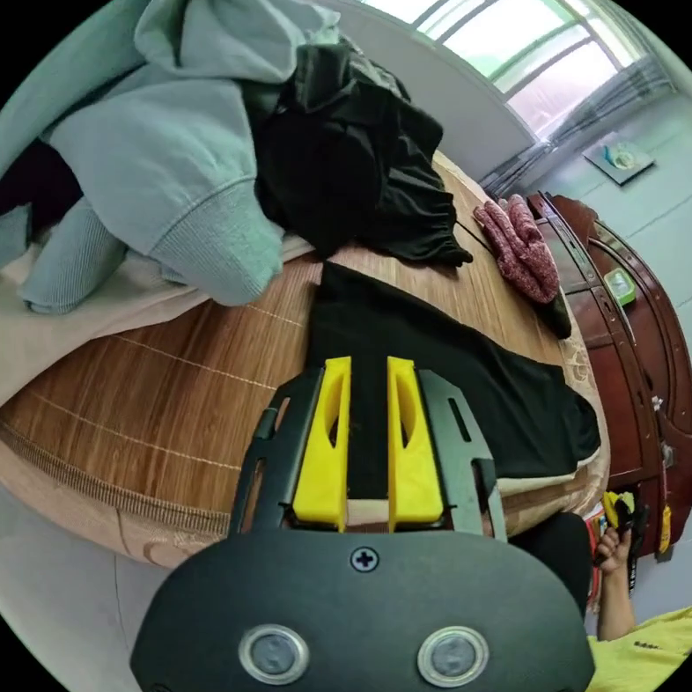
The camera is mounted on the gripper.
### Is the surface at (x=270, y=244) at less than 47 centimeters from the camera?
Yep.

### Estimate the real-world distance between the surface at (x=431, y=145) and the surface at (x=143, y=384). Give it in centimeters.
That's roughly 68.4 centimeters.

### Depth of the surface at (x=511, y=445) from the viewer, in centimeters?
Roughly 35.1 centimeters from the viewpoint.

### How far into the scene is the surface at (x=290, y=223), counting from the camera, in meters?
It's 0.268 meters away.

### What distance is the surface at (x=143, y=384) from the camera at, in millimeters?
It's about 161 millimeters away.

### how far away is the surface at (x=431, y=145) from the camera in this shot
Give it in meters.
The depth is 0.459 meters.

